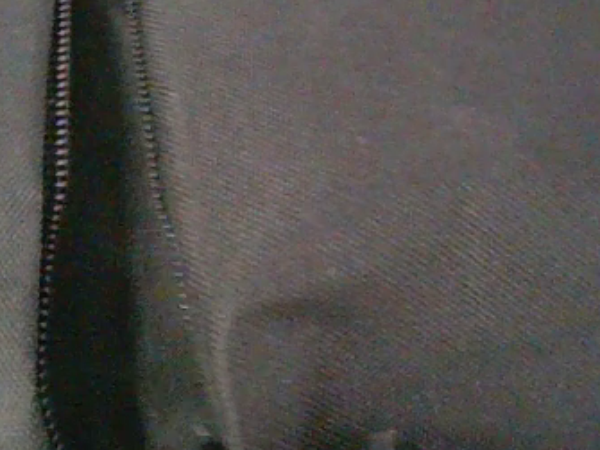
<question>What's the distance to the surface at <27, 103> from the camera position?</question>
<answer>Depth: 12.5 centimetres.</answer>
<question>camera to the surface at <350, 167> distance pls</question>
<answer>11.2 centimetres or so.</answer>
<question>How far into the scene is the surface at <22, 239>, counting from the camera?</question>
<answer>Close to 11.5 centimetres.</answer>
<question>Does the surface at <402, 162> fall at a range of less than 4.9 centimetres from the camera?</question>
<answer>no</answer>
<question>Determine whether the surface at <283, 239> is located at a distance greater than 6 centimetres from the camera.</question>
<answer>yes</answer>
